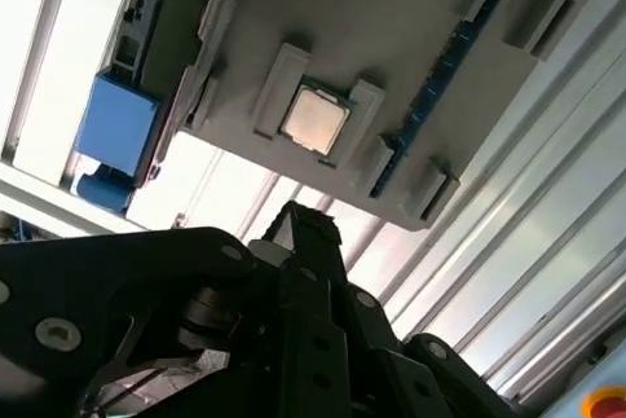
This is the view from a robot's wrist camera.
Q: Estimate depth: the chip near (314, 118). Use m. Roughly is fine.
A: ~0.30 metres
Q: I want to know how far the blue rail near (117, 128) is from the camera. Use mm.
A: ~162 millimetres
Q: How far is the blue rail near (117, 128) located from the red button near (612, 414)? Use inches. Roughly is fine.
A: ~15 inches
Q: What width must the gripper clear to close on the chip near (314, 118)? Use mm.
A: ~32 millimetres
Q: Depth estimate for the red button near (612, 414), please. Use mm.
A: ~365 millimetres
